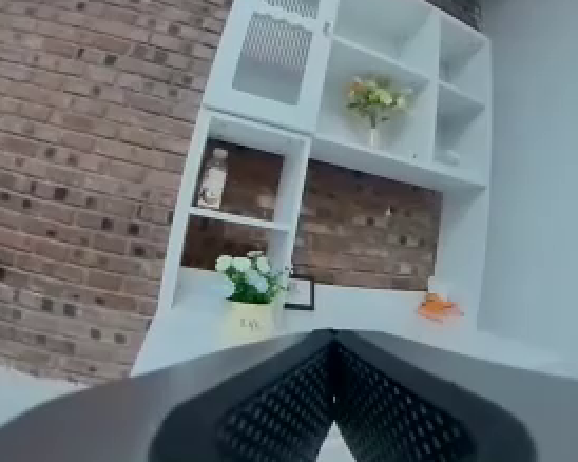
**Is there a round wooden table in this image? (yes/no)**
no

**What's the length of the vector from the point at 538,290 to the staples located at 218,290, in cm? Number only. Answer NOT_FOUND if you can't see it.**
NOT_FOUND

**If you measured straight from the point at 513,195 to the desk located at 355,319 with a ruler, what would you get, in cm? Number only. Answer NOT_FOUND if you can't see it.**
95.6

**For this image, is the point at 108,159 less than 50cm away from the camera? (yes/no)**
no

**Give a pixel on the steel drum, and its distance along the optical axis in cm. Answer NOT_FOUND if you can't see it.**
NOT_FOUND

